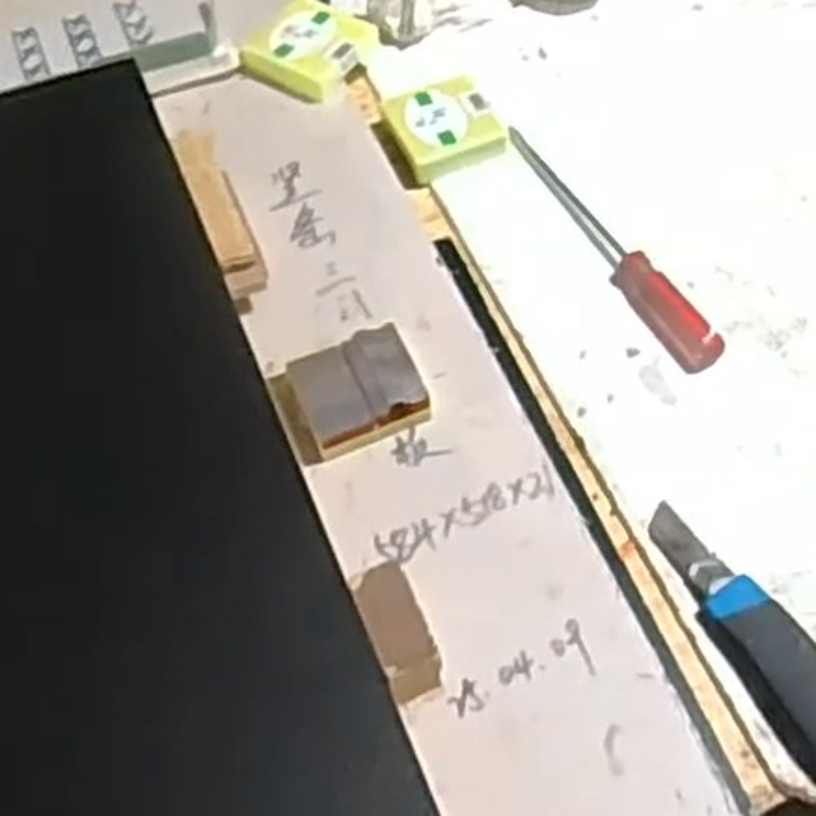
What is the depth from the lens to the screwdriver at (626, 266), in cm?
71.6
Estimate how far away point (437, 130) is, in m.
0.75
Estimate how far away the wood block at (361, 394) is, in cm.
61.8
